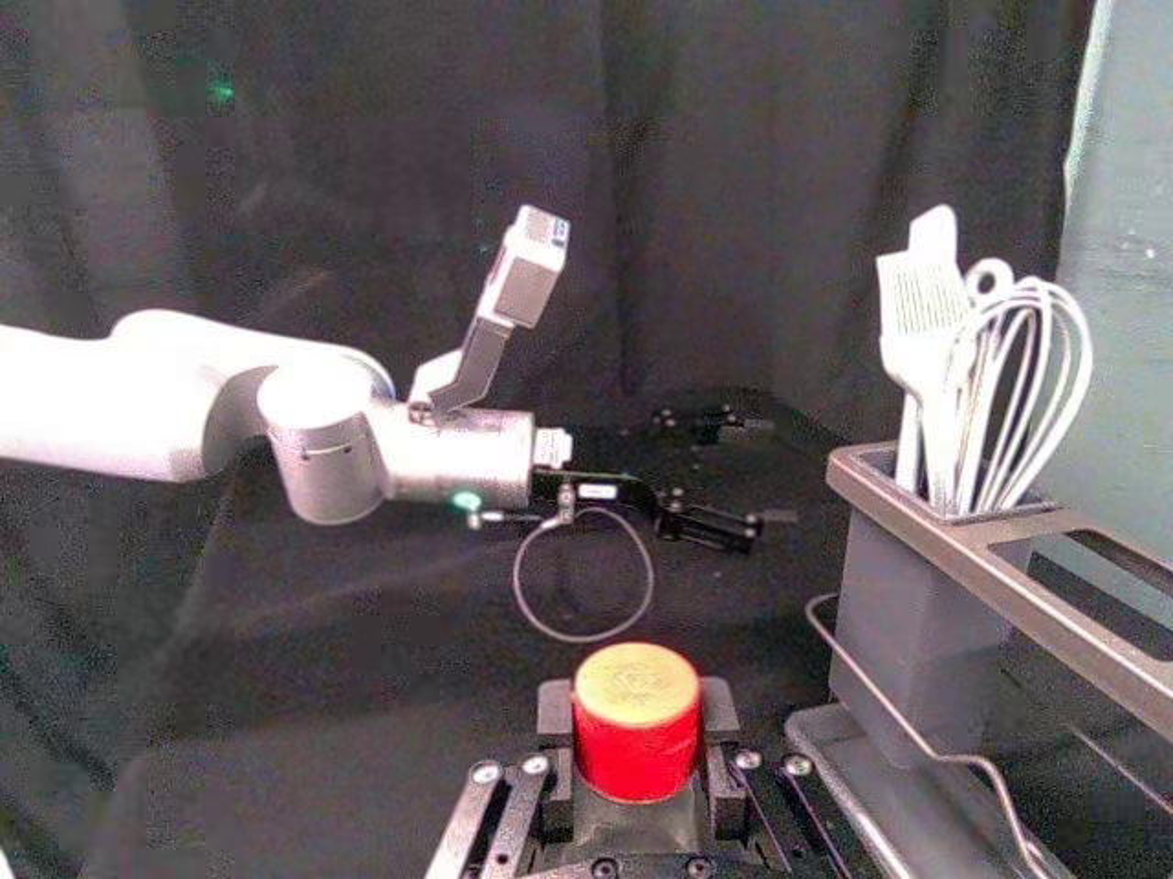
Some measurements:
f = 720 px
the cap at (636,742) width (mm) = 24
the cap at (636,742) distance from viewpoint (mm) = 128
